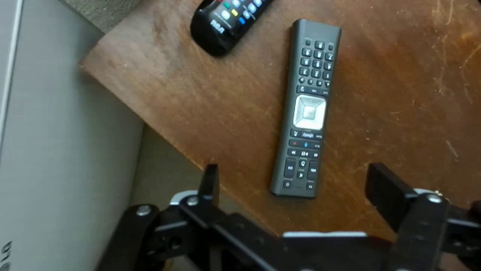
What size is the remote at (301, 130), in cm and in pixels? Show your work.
Actual span ~ 17.8 cm
Endpoints: (292, 196), (317, 22)
Apparent span = sqrt((317 - 292)**2 + (196 - 22)**2) = 176 px
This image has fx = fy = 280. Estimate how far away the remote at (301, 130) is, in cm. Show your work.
Distance from the camera = focal length * actual span / apparent span = 280 * 17.8 / 176 = 28.3 cm
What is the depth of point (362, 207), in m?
0.33
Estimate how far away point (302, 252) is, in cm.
8.1
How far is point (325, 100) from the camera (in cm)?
28.4
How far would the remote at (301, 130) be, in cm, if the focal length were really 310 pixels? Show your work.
Distance from the camera = focal length * actual span / apparent span = 310 * 17.8 / 176 = 31.4 cm
